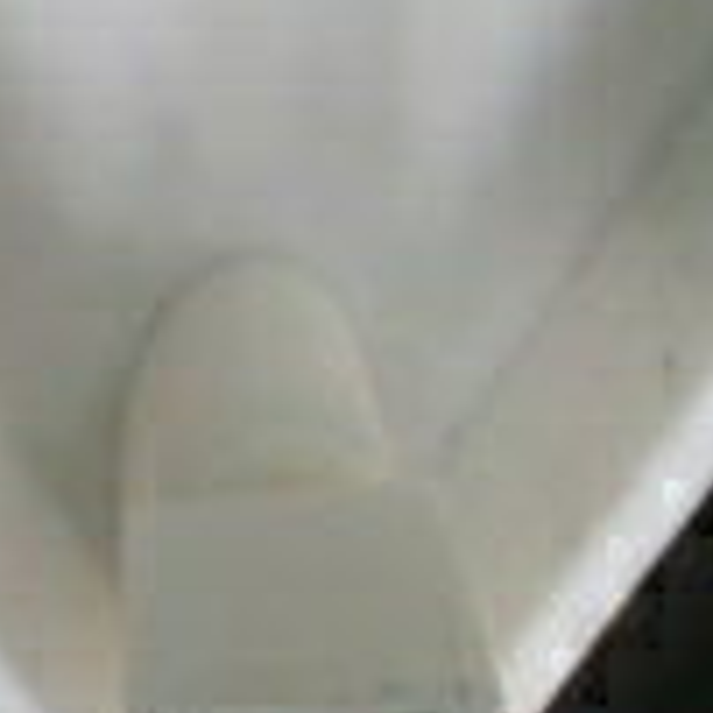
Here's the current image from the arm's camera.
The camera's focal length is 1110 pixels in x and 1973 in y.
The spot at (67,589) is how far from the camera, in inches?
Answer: 5.2 inches
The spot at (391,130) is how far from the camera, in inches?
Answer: 5.3 inches
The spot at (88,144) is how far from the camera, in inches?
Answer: 4.9 inches
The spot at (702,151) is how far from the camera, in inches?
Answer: 5.6 inches
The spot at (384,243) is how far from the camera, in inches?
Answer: 5.4 inches
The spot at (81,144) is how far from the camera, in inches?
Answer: 4.9 inches
